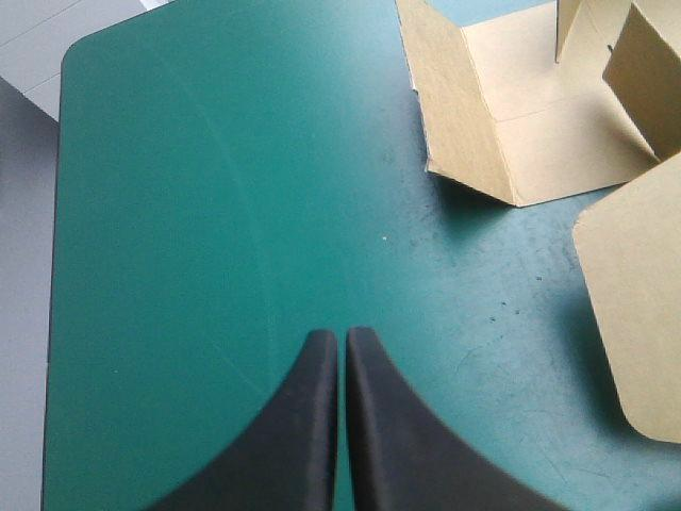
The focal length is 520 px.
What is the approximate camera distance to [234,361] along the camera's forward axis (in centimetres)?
40.6

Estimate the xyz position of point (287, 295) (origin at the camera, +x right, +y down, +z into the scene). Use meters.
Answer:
(-0.038, 0.053, 0.417)

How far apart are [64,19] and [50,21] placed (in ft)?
0.101

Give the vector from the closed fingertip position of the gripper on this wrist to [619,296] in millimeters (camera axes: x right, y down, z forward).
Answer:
(154, 5, 171)

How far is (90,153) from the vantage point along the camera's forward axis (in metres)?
0.535

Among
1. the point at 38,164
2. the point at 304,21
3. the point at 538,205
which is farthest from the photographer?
the point at 38,164

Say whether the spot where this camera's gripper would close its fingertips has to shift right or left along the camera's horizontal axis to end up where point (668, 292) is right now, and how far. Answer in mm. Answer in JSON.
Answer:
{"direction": "right", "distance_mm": 165}

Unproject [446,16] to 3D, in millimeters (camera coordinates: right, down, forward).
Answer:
(100, -193, 481)

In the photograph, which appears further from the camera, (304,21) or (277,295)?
(304,21)

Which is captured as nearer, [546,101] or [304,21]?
[546,101]

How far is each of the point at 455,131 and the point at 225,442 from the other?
0.904 feet

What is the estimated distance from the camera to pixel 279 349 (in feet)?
1.313

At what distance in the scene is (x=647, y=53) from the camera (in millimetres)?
339

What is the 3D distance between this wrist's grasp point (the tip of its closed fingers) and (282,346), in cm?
29.0

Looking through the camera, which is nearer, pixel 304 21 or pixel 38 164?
pixel 304 21

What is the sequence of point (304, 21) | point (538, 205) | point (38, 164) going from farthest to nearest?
point (38, 164)
point (304, 21)
point (538, 205)

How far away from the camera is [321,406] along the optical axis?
8.4 centimetres

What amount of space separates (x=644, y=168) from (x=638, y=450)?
0.629 feet

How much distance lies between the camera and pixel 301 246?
0.431 meters

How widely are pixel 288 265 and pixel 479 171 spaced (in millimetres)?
166

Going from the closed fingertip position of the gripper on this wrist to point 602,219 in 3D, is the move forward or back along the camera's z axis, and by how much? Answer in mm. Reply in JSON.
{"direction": "forward", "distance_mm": 179}

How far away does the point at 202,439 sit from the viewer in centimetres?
38.8

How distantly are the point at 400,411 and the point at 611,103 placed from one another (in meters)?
0.403

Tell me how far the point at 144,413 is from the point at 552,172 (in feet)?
1.186

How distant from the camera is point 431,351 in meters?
0.370

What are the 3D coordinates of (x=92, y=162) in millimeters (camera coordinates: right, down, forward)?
(-244, -67, 530)

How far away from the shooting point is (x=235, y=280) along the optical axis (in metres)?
0.434
